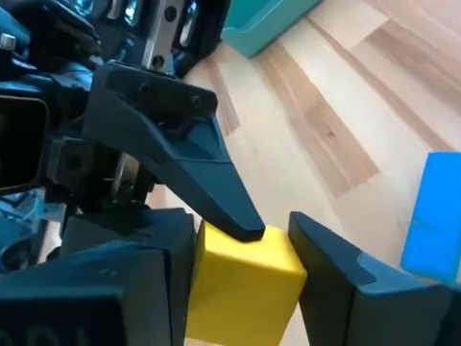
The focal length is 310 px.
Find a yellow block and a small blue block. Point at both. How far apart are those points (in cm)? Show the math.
Yellow block: at (250, 274), depth: about 8.5 cm
Small blue block: at (440, 217), depth: about 17.5 cm
Difference across the image: about 12.0 cm
Depth difference = 17.5 - 8.5 = 9.0 cm
Total distance = sqrt(difference across the image^2 + depth difference^2) = sqrt(12.0^2 + 9.0^2) = 15.0 cm
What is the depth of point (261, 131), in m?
0.337
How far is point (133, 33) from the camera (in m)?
0.134
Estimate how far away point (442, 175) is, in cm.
18.5
